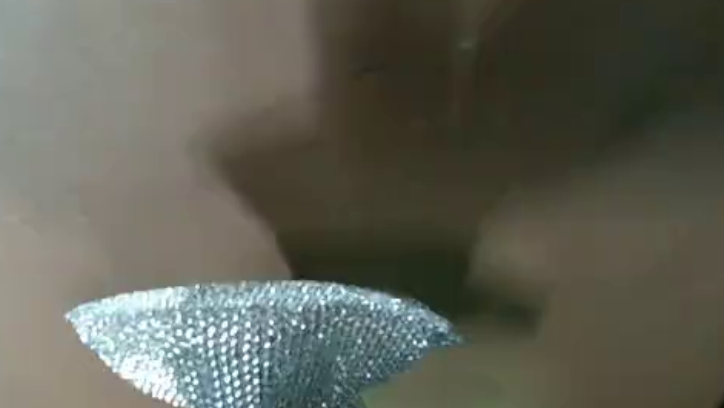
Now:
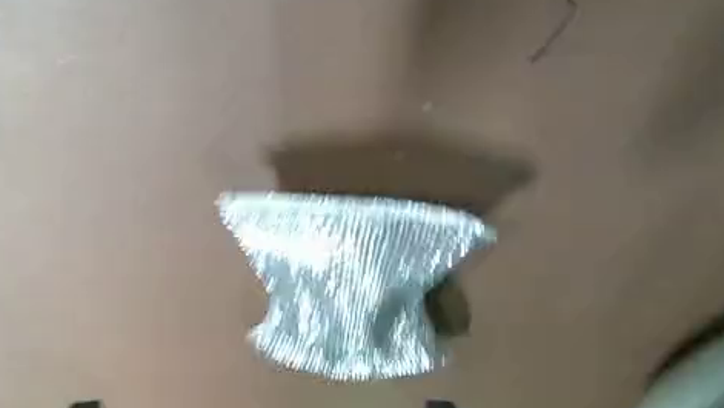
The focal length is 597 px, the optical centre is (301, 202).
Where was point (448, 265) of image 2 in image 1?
moved
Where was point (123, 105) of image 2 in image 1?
out of view
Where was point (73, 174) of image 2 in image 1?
out of view
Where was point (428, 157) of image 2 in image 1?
[478, 127]
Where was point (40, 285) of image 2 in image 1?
out of view
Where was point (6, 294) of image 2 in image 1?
out of view
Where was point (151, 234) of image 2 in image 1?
[70, 245]
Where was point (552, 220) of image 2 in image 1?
[661, 209]
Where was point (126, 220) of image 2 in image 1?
[31, 228]
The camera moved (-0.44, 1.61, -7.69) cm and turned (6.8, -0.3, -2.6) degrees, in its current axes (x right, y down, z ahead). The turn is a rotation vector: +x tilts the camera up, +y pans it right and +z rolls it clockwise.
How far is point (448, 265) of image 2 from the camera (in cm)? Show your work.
Match in image 1: it moved, so can't triangulate
Depth ≈ 21.0 cm
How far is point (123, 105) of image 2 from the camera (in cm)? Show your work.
Match in image 1: out of view, so can't triangulate
Depth ≈ 20.2 cm
